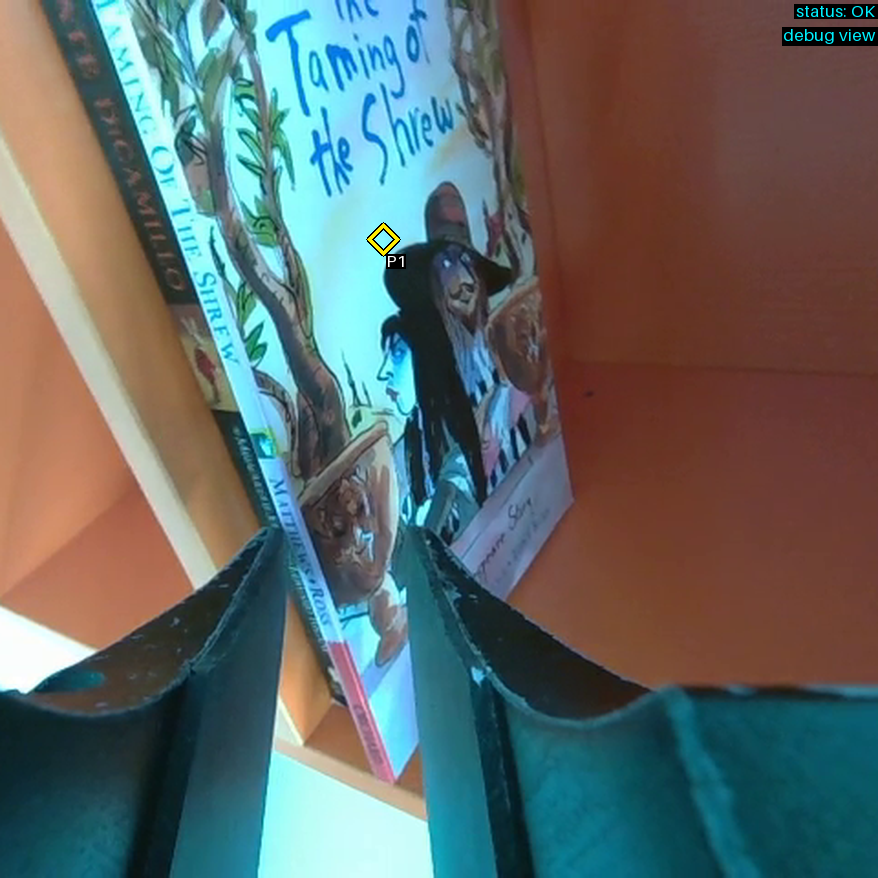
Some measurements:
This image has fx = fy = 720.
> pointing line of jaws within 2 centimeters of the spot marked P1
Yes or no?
no
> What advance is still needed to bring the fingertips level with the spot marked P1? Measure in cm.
Approximately 6.3 centimeters.
